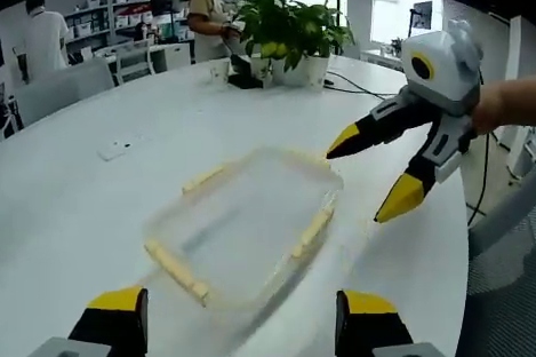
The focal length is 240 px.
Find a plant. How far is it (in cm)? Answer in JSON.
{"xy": [290, 31], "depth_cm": 60.7}
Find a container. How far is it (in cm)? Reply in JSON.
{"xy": [245, 229], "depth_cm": 26.4}
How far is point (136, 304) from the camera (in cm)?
8.4
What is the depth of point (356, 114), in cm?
55.4
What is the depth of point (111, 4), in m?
3.79
